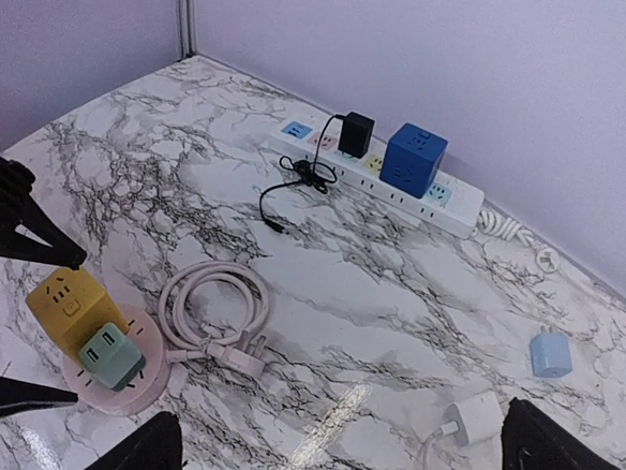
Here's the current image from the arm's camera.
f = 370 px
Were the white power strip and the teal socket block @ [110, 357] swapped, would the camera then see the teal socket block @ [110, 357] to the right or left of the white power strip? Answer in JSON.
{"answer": "right"}
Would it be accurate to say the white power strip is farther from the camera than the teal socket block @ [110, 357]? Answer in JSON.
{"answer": "yes"}
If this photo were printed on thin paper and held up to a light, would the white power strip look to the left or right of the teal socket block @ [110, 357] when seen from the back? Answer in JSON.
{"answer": "left"}
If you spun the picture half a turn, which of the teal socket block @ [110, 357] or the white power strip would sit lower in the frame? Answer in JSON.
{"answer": "the white power strip"}
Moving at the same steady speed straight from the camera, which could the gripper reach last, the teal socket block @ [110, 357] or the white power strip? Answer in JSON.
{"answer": "the white power strip"}
